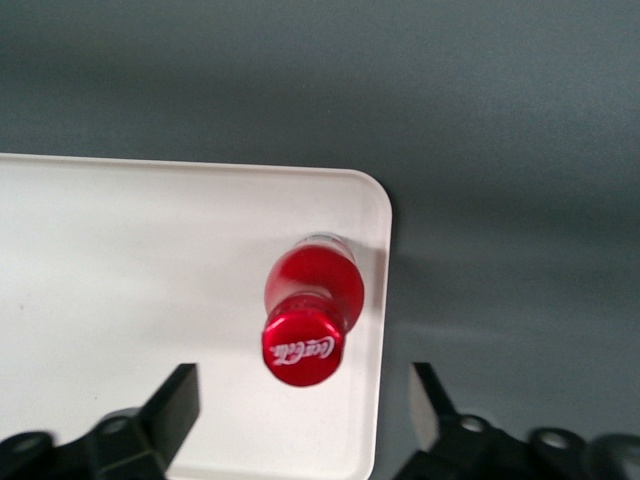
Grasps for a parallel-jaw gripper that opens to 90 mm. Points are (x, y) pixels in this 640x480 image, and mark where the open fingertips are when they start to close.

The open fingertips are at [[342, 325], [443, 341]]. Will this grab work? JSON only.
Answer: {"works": false, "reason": "finger_hits_object"}

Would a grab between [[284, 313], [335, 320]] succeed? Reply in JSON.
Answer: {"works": false, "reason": "too_narrow"}

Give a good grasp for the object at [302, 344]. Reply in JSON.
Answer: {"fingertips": [[251, 303], [368, 340]]}

